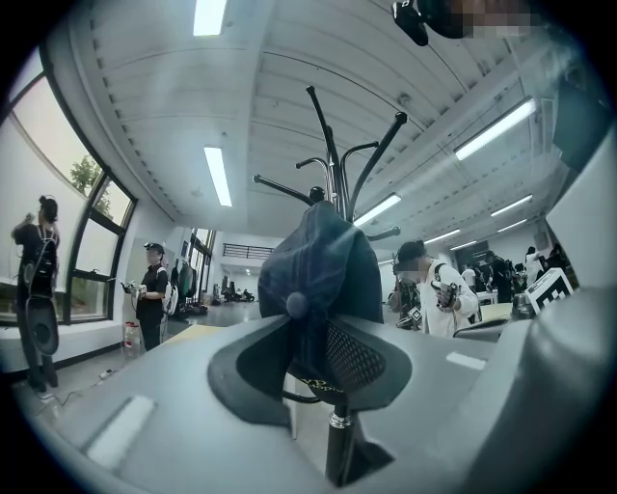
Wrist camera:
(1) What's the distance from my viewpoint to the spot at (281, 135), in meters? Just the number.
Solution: 1.433
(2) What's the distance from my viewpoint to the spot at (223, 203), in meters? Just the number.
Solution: 2.060
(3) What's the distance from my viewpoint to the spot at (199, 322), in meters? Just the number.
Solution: 2.979
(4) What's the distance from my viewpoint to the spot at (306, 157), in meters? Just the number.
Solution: 1.765
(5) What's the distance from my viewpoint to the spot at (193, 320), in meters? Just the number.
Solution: 2.959
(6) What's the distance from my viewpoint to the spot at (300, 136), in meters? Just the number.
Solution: 1.455
